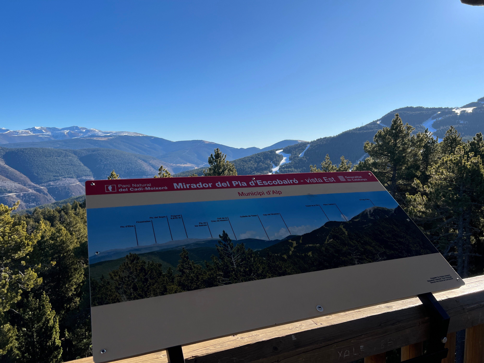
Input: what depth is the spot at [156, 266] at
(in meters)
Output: 0.826 meters
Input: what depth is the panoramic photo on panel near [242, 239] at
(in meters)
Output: 0.935 meters
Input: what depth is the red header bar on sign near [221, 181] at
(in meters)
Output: 1.085 meters
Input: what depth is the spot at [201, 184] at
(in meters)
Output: 1.057 meters
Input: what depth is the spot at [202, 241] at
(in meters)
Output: 0.901 meters
